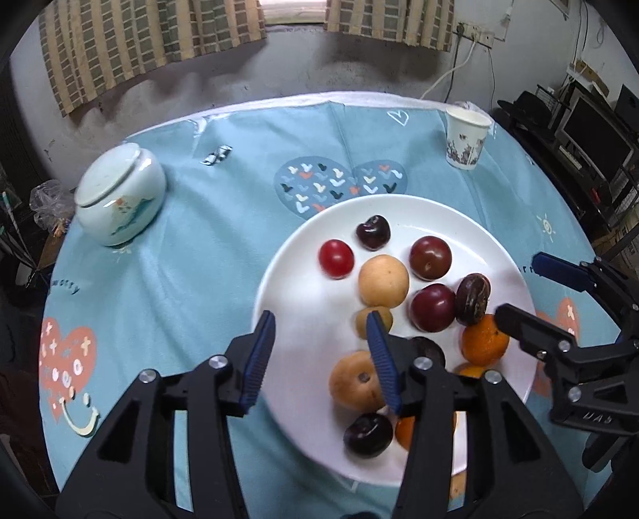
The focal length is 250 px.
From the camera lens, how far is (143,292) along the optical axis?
201 millimetres

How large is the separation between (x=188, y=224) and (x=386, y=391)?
25.8 centimetres

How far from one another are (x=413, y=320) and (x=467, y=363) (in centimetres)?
6.4

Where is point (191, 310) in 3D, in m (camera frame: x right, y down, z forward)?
(-0.116, 0.051, 0.196)

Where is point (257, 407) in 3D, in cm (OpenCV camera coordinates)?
(-4.7, 11.6, 15.5)

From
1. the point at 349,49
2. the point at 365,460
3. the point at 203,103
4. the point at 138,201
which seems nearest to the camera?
the point at 365,460

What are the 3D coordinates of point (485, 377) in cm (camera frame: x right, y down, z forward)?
(5.7, 4.3, 6.2)

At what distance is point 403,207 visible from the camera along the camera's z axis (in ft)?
0.765

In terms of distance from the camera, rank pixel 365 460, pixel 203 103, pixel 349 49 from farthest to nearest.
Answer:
pixel 203 103 > pixel 349 49 > pixel 365 460

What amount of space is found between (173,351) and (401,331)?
199 mm

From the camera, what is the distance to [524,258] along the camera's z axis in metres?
0.230

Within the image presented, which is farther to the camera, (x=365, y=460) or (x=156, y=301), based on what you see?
(x=156, y=301)

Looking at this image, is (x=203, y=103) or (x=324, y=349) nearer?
(x=324, y=349)

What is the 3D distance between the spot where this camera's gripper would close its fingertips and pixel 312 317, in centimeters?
6.7

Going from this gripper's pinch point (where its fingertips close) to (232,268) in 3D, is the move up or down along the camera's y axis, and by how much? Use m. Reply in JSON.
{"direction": "up", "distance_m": 0.021}

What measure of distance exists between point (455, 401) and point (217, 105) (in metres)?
1.028

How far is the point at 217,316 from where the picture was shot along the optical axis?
0.648ft

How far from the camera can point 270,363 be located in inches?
6.16

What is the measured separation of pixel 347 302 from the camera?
0.204 m

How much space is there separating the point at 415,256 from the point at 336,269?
0.069 meters

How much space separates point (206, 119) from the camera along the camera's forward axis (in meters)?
0.376

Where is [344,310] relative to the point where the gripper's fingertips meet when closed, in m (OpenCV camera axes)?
(0.021, 0.013, 0.070)

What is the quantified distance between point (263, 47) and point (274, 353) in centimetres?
91.3

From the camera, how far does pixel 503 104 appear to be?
29.17 inches

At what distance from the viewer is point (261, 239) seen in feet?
0.788

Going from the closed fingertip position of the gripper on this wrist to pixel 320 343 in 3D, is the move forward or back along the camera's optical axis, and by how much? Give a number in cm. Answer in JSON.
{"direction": "forward", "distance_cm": 5.5}
